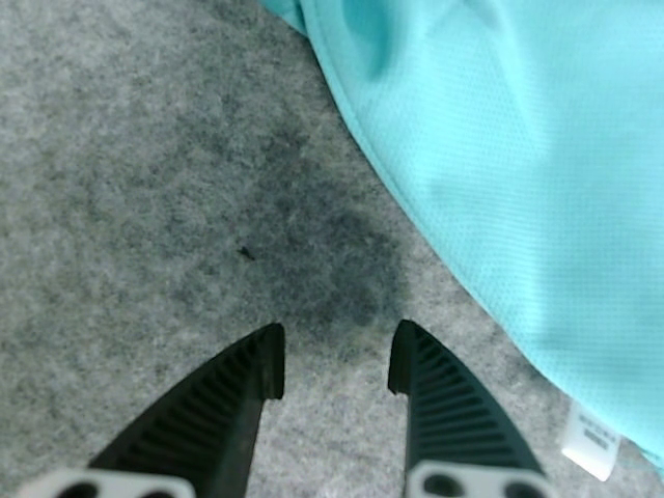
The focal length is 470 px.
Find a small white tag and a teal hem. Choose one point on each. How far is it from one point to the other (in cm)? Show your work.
Small white tag: at (592, 441), depth ≈ 13.9 cm
Teal hem: at (410, 212), depth ≈ 13.6 cm
Offset across the image ≈ 8.7 cm
Depth offset = 13.9 - 13.6 = 0.3 cm
Distance = sqrt(offset across the image^2 + depth offset^2) = sqrt(8.7^2 + 0.3^2) = 8.7 cm
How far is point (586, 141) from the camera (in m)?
0.141
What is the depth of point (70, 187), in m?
0.130
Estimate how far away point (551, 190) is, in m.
0.140
